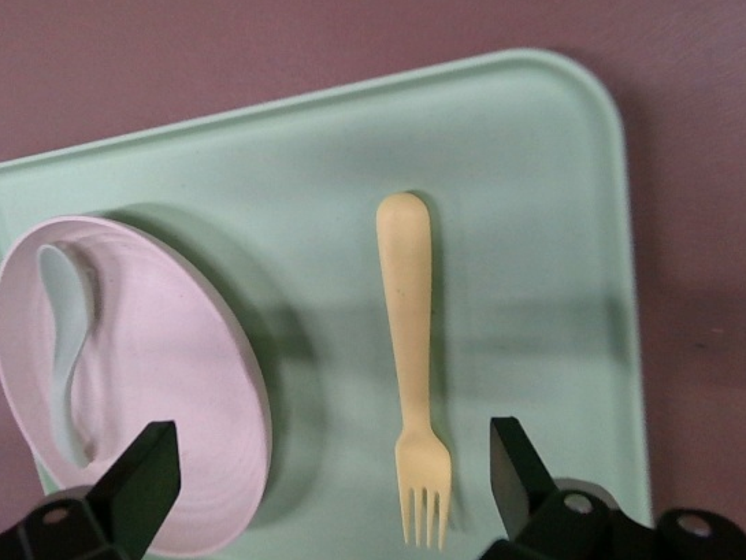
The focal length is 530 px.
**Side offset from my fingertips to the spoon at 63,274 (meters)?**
Roughly 0.158 meters left for the spoon at 63,274.

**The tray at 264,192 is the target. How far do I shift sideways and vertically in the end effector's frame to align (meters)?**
The gripper should go 0.037 meters left and 0.069 meters up.

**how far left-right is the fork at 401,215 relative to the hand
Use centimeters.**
2.4 centimeters right, more or less.

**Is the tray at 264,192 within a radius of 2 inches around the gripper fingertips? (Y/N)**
N.

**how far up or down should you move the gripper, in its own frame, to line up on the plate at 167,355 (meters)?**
Go 0.022 meters down.

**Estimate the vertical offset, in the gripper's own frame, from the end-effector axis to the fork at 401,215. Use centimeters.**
It's 6.1 centimeters up in the gripper's frame.

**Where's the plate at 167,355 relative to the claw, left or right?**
My answer: left.

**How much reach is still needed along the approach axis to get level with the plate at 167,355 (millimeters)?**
Estimated 130 millimeters.

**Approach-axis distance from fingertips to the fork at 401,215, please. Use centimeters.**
About 6.0 centimeters.

